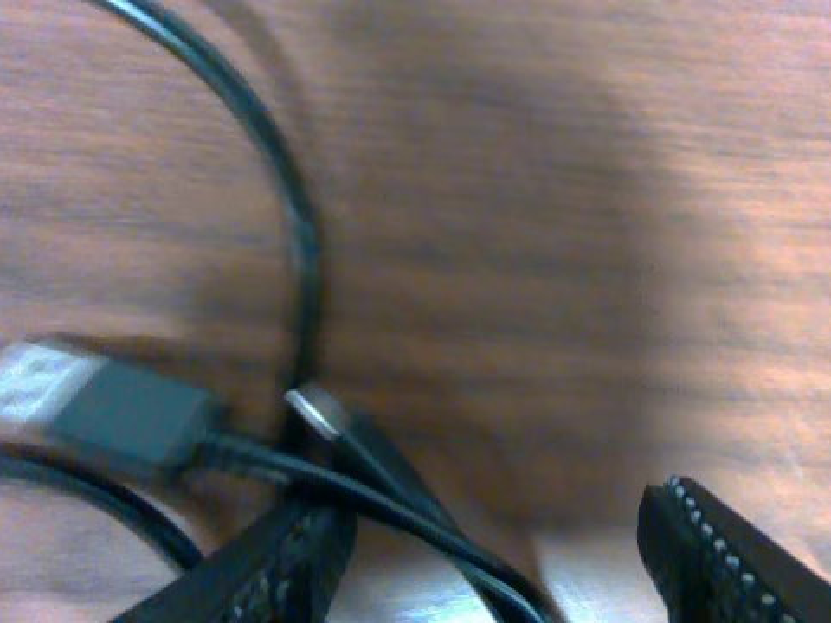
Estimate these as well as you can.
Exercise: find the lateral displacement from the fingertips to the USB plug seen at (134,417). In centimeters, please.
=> Left 5.9 cm.
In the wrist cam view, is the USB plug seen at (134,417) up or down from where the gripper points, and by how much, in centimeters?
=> Up 1.6 cm.
